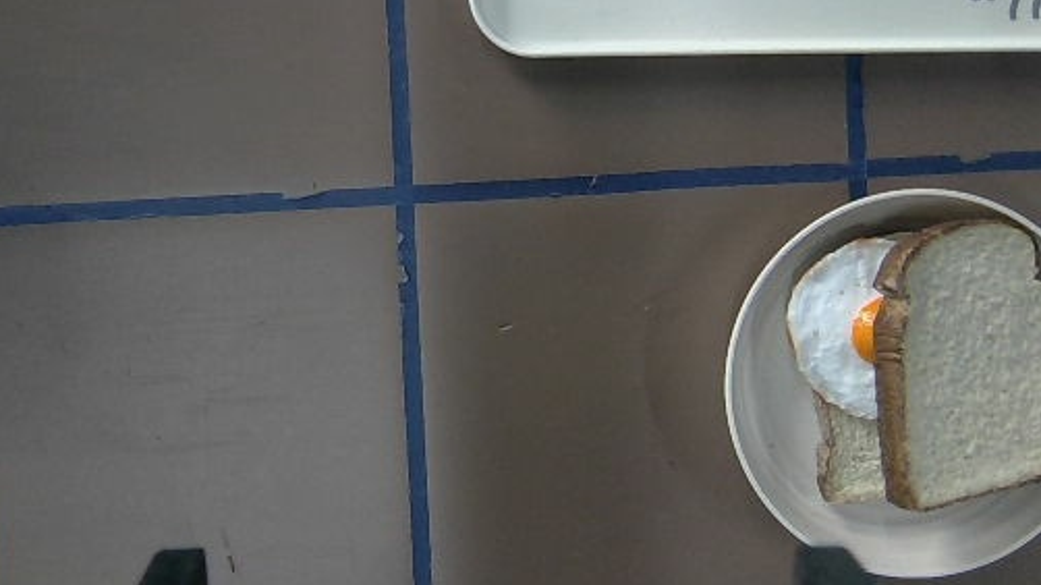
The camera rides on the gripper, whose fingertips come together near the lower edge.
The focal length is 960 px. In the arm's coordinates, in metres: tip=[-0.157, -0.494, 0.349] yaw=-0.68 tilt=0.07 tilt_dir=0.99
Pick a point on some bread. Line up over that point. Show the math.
Bread: pixel (967, 343)
Going straight down, the gripper lands at: (447, 309)
Gap right in the image ≈ 0.259 m
Gap up in the image ≈ -0.015 m
Image right, in the arm's axes = (cos(yaw), sin(yaw)) = (cos(-0.68), sin(-0.68)) = (0.778, -0.629)
Image up, in the arm's axes = (-sin(yaw), cos(yaw)) = (0.629, 0.778)
Move = gap right · image right + gap up · image up = 0.259 · (0.778, -0.629) + (-0.015) · (0.629, 0.778) = (0.192, -0.175) m
New position = tip + move = (-0.157, -0.494) + (0.192, -0.175) = (0.035, -0.669) m
Distance to move = √(0.192² + (-0.175)²) = 0.260 m
Lined up already (within 0.02 m)? 0.260 ≥ 0.02, so no
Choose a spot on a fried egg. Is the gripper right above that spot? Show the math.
Fried egg: pixel (834, 305)
Going straight down, the gripper lands at: (447, 309)
Gap right in the image ≈ 0.197 m
Gap up in the image ≈ 0.004 m
Image right, in the arm's axes = (cos(yaw), sin(yaw)) = (cos(-0.68), sin(-0.68)) = (0.778, -0.629)
Image up, in the arm's axes = (-sin(yaw), cos(yaw)) = (0.629, 0.778)
Move = gap right · image right + gap up · image up = 0.197 · (0.778, -0.629) + 0.004 · (0.629, 0.778) = (0.156, -0.121) m
New position = tip + move = (-0.157, -0.494) + (0.156, -0.121) = (-0.001, -0.615) m
Distance to move = √(0.156² + (-0.121)²) = 0.197 m
Lined up (within 0.02 m)? 0.197 ≥ 0.02, so no
